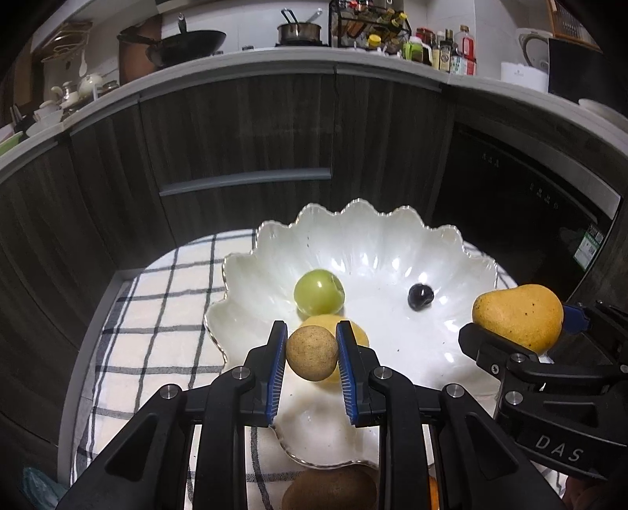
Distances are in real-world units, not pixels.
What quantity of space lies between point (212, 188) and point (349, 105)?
496mm

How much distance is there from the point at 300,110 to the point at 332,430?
716 millimetres

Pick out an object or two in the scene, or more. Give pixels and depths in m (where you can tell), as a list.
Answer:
- kiwi (329, 490)
- small round brown fruit (311, 353): 0.102 m

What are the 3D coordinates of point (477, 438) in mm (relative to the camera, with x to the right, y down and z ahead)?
(49, 50, 44)

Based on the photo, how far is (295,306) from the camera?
0.830 ft

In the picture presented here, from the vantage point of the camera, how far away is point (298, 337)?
0.106 metres

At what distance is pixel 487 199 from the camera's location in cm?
52.6

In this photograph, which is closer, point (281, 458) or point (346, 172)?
point (281, 458)

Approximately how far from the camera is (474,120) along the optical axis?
48.4 cm

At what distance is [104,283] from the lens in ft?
2.515

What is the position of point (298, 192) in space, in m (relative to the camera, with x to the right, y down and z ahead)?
(-0.040, -0.243, 0.761)

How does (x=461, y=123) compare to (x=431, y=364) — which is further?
(x=461, y=123)

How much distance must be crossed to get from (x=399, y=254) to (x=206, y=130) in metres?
0.640

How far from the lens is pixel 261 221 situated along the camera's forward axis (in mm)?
815

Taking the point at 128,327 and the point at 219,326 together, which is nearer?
the point at 219,326

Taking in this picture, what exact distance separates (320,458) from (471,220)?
2.453ft

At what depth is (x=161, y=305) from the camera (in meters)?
0.257

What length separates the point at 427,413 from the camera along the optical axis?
0.061 m
